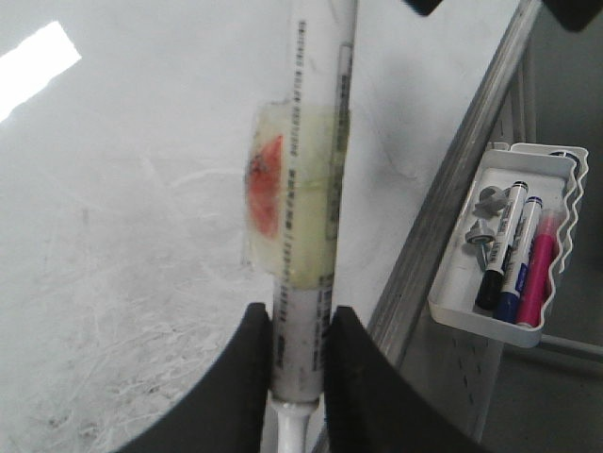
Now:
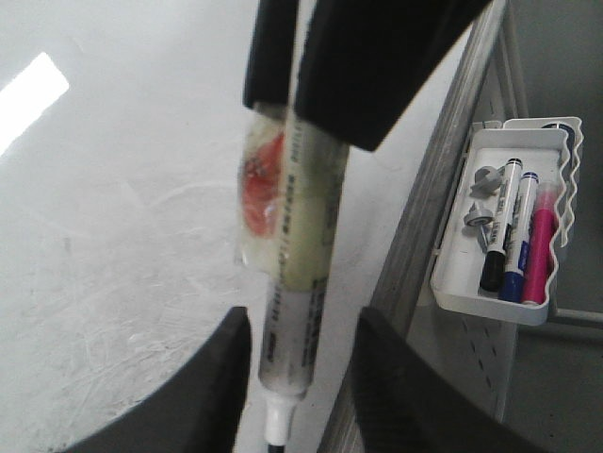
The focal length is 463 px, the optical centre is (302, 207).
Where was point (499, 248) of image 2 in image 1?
[498, 268]
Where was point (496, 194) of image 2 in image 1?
[499, 215]
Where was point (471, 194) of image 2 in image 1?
[475, 212]
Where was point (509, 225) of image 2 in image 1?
[509, 246]
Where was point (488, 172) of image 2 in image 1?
[494, 192]
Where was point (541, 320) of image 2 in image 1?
[533, 343]
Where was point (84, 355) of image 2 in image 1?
[92, 329]
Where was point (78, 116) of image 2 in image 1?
[106, 90]
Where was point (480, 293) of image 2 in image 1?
[474, 309]
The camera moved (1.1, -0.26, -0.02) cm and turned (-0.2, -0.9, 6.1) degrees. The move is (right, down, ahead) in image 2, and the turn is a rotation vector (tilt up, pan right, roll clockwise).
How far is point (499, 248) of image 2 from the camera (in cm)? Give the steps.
Same point in image 1: (498, 268)
Lens distortion: small
With the camera's turn undone = (498, 268) rotated by (0.2, 0.9, -6.1) degrees = (512, 245)
Parallax in x = 512 − 499 = 13 px
Pixels from centre = 512 − 302 = 210 px
Depth = (focal length × move right − pixels from centre × move ahead) / parallax = (463 × 1.1 − 210 × (-0.02)) / 13 = (509.3 − (-4.2)) / 13 = 513.5 / 13 = 39.5 cm
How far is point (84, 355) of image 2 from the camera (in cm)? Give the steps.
Same point in image 1: (92, 329)
Lens distortion: small
With the camera's turn undone = (92, 329) rotated by (0.2, 0.9, -6.1) degrees = (115, 348)
Parallax in x = 115 − 84 = 31 px
Pixels from centre = 115 − 302 = -187 px
Depth = (focal length × move right − pixels from centre × move ahead) / parallax = (463 × 1.1 − (-187) × (-0.02)) / 31 = (509.3 − 3.74) / 31 = 505.56 / 31 = 16.3 cm
